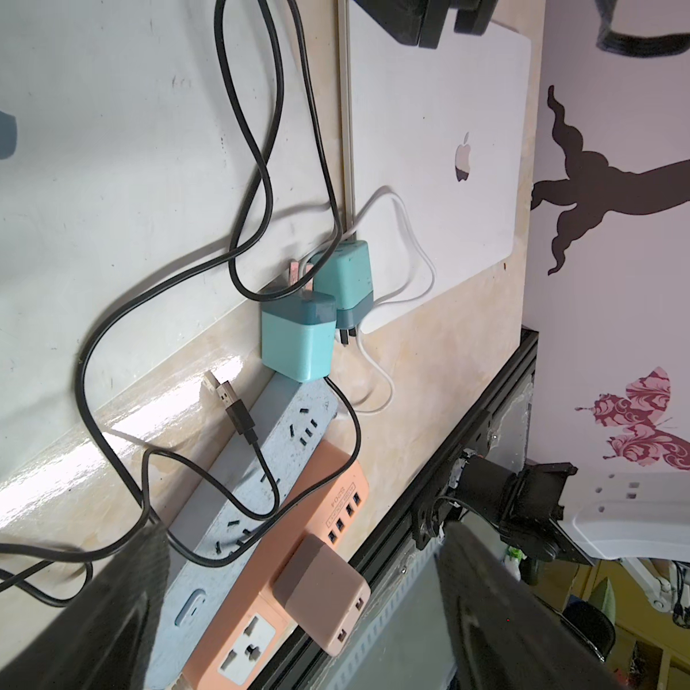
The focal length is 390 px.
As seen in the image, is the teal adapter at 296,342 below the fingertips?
no
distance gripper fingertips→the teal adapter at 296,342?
around 128 mm
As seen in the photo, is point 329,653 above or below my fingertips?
below
